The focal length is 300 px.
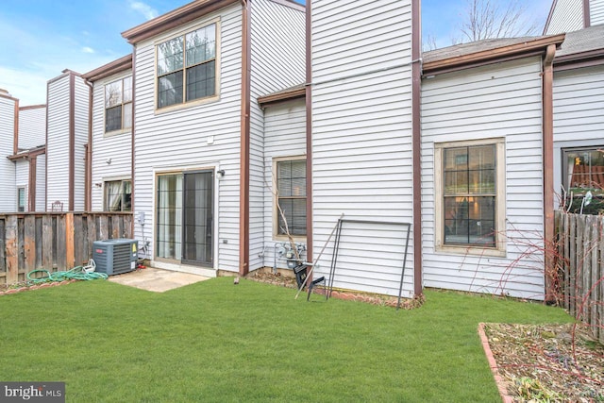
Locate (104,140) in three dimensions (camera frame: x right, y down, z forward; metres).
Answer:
(-5.64, -1.75, 8.47)

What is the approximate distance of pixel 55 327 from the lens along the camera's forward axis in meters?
3.34

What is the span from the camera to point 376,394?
2.15m

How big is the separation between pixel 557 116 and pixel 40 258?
29.6ft

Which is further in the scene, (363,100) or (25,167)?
(25,167)

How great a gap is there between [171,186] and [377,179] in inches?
186

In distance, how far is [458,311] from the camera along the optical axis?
12.6ft

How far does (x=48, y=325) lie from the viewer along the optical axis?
3428 millimetres

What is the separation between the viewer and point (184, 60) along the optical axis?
6.55m

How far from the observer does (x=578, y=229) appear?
3.47 metres

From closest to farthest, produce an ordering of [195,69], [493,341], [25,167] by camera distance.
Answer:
1. [493,341]
2. [195,69]
3. [25,167]

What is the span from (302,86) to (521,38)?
4.45 m

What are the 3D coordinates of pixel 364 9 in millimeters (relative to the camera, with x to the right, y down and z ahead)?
(988, -3016, 4672)

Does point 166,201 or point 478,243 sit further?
point 166,201

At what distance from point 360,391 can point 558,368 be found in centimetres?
174

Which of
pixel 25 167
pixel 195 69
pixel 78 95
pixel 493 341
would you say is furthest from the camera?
pixel 25 167

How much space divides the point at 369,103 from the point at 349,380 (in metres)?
3.81

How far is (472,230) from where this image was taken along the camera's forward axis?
183 inches

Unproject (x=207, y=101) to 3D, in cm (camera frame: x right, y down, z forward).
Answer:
(-201, -212, 630)

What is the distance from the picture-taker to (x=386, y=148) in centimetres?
449

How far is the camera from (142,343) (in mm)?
2988

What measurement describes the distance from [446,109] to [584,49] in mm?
1894

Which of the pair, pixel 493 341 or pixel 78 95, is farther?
pixel 78 95
